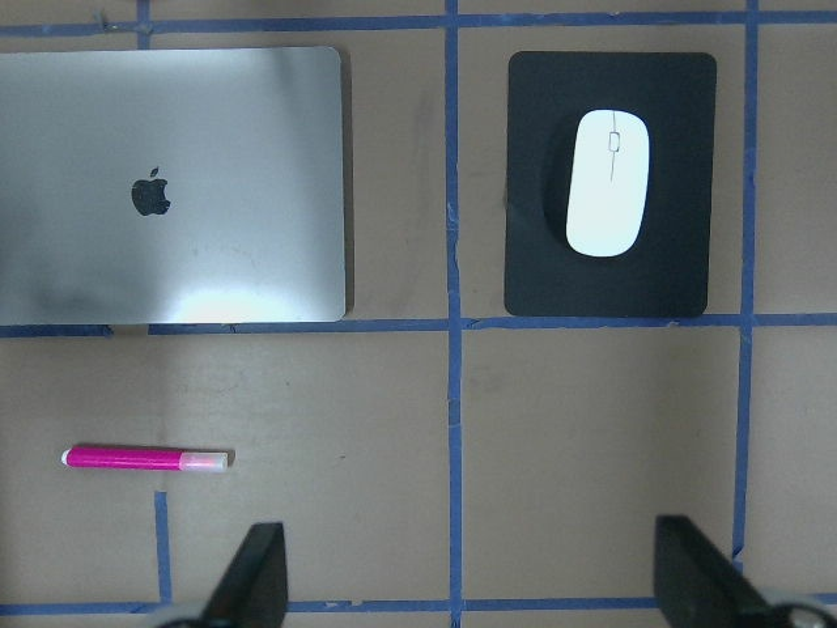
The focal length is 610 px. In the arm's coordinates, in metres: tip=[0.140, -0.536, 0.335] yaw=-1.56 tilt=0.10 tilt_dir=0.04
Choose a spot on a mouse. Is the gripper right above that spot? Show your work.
Mouse: at (608, 181)
Going straight down, the gripper lands at: (439, 377)
Offset right in the picture ≈ 0.134 m
Offset up in the picture ≈ 0.153 m
Picture right, in the arm's axes = (cos(yaw), sin(yaw)) = (cos(-1.56), sin(-1.56)) = (0.011, -1.000)
Picture up, in the arm's axes = (-sin(yaw), cos(yaw)) = (1.000, 0.011)
Move = offset right × picture right + offset up × picture up = 0.134 × (0.011, -1.000) + 0.153 × (1.000, 0.011) = (0.154, -0.132) m
Goal = tip + move = (0.140, -0.536) + (0.154, -0.132) = (0.294, -0.668) m
Distance to move = √(0.154² + (-0.132)²) = 0.203 m
Lined up (within 0.02 m)? 0.203 ≥ 0.02, so no
